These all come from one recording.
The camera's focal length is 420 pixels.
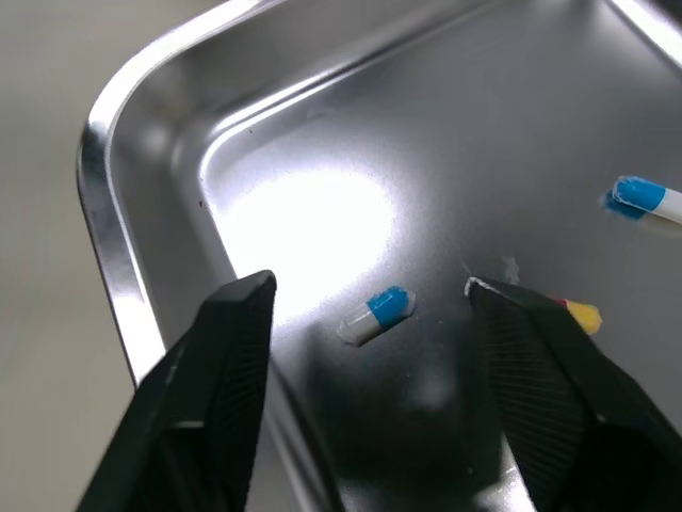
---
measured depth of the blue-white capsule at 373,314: 12.2 centimetres
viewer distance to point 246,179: 14.3 centimetres
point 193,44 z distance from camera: 13.5 centimetres
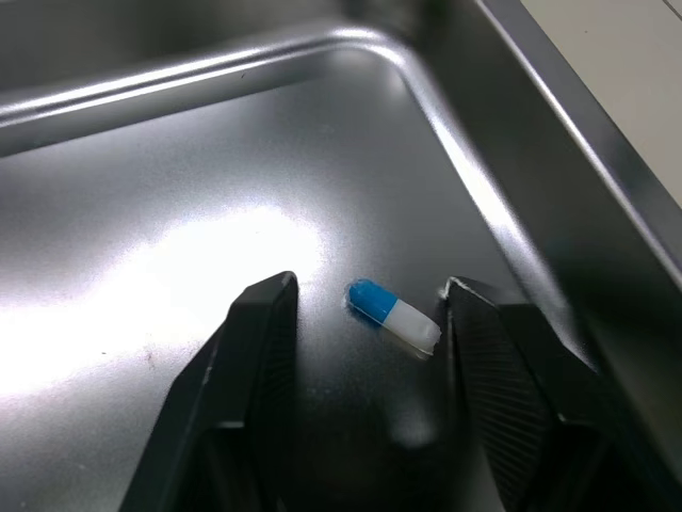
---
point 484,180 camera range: 11.9 centimetres
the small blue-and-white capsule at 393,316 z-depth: 9.9 centimetres
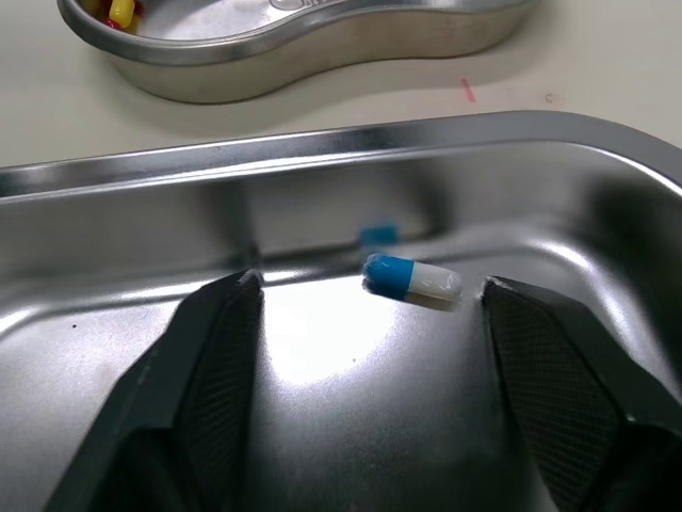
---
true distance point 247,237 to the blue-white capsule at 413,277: 4.2 centimetres
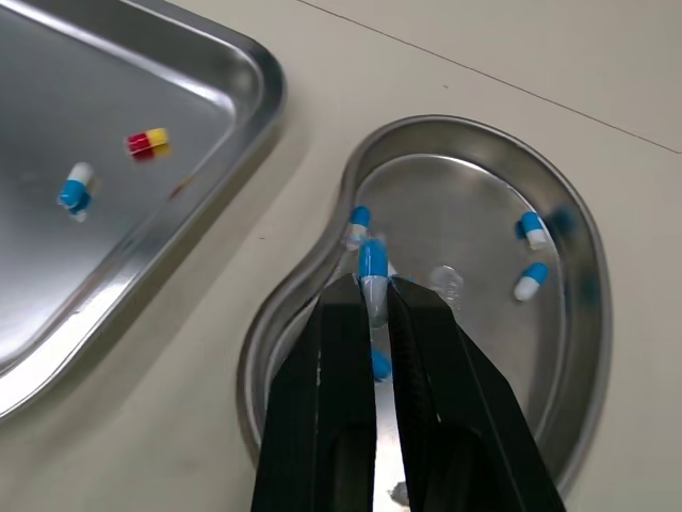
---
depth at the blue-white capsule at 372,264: 11.0 centimetres
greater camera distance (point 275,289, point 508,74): point 508,74
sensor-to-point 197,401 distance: 14.5 centimetres
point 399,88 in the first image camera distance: 14.8 centimetres
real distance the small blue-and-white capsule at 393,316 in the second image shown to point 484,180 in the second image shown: 5.1 centimetres
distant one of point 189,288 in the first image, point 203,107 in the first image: point 203,107 in the first image
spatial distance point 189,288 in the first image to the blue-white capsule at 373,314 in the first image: 5.4 centimetres
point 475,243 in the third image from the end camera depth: 11.2 centimetres
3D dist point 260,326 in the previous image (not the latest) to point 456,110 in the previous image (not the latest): 9.5 centimetres
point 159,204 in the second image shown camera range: 11.1 centimetres
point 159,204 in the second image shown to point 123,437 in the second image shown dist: 5.7 centimetres
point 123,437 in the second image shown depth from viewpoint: 8.9 centimetres
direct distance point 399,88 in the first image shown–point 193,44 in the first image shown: 7.1 centimetres
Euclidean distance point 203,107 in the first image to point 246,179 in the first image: 3.0 centimetres
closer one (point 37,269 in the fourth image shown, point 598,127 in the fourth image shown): point 37,269 in the fourth image shown
